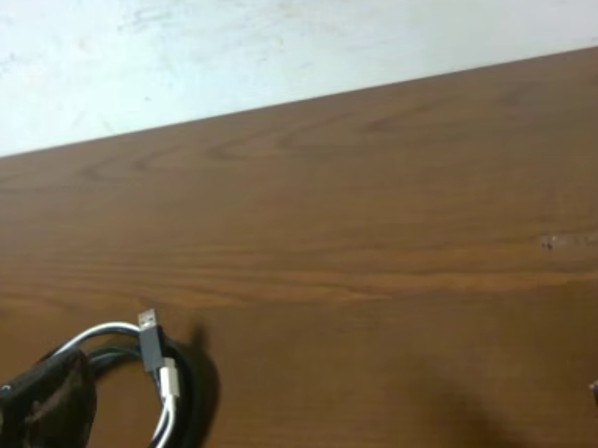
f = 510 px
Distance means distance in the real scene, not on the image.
### What's the spatial distance between point (99, 186) and point (353, 224)?
36.5 cm

### What's the spatial distance between point (22, 259) and point (511, 71)?
54.7 cm

### What's the spatial distance between point (277, 247) and point (306, 205)?
5.4 cm

